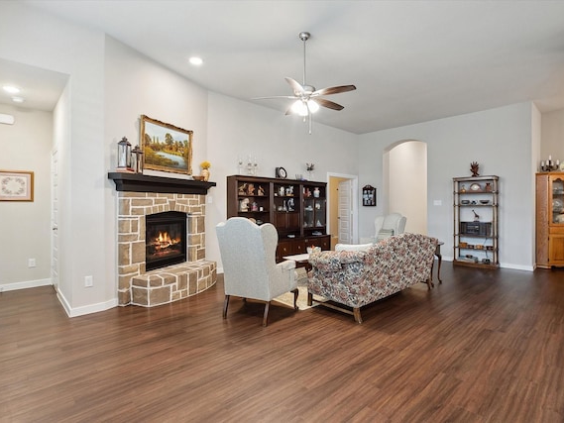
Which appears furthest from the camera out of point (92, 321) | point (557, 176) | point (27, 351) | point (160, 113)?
point (557, 176)

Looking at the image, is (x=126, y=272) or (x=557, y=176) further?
(x=557, y=176)

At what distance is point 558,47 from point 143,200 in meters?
5.70

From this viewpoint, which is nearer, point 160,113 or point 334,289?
point 334,289

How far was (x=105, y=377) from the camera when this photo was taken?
2.29m

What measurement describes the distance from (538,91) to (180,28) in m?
6.08

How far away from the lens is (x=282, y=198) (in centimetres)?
670

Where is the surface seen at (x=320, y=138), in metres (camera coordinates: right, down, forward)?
(0.96, -1.83, 7.79)

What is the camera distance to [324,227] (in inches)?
292

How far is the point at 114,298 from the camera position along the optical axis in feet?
12.6

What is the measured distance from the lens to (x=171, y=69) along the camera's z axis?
15.3ft

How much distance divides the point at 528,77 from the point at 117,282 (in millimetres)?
6813

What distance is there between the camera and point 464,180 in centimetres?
682

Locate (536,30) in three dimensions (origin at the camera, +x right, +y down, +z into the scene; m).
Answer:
(2.95, -2.10, 3.64)

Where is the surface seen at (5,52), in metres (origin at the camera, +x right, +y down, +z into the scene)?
(-2.76, -1.59, 3.09)

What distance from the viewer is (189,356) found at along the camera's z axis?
261 cm

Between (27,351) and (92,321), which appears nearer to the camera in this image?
(27,351)

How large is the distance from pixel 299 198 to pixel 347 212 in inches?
98.7

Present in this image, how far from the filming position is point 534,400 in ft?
6.64

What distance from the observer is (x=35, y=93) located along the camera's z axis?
402cm

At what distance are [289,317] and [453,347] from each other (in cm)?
160

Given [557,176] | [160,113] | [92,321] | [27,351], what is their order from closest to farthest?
[27,351]
[92,321]
[160,113]
[557,176]

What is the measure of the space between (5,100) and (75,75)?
5.44ft
